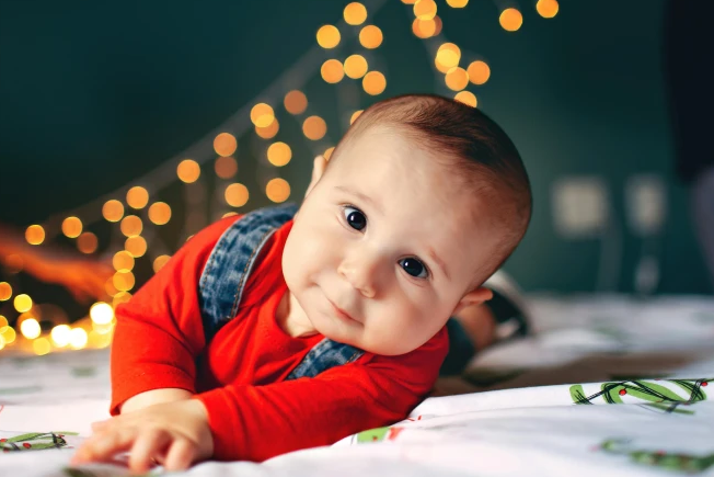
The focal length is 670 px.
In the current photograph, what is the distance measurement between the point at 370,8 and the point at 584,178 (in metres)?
0.98

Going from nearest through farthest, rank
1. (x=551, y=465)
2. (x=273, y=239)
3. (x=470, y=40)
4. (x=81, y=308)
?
(x=551, y=465)
(x=273, y=239)
(x=81, y=308)
(x=470, y=40)

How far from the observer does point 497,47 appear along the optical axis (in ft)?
7.84

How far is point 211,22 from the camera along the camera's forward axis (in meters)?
2.16

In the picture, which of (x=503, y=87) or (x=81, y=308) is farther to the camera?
(x=503, y=87)

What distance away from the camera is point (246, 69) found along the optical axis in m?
2.20

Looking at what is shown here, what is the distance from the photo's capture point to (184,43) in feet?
6.96

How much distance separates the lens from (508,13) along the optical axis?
2.39 meters

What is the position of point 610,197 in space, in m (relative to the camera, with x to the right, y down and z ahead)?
(0.93, -0.15, 2.46)

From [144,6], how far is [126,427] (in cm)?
180

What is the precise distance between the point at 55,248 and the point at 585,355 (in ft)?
4.92

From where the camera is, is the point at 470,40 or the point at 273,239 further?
the point at 470,40

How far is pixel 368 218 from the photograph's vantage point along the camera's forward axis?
70cm

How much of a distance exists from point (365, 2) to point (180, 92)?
2.34ft

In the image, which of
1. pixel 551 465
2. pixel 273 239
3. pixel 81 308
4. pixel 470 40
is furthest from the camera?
pixel 470 40

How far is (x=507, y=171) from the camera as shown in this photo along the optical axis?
736 mm

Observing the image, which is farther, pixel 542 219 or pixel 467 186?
pixel 542 219

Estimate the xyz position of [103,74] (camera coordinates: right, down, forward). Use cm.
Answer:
(-76, -49, 202)

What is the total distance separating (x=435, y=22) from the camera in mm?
2352

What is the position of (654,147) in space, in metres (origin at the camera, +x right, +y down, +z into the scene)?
(1.09, -0.33, 2.46)

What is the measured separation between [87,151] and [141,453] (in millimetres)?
1638

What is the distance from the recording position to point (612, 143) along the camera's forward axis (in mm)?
2449

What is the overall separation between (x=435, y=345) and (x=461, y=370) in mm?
339
